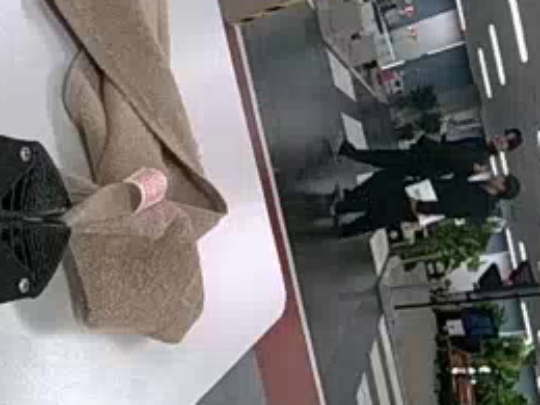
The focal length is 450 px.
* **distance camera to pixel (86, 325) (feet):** 1
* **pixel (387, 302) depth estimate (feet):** 21
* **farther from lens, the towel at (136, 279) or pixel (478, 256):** pixel (478, 256)
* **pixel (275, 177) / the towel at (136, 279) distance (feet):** 10
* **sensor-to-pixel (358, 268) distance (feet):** 18
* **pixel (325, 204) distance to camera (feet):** 15
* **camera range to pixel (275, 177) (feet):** 11
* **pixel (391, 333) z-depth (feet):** 21
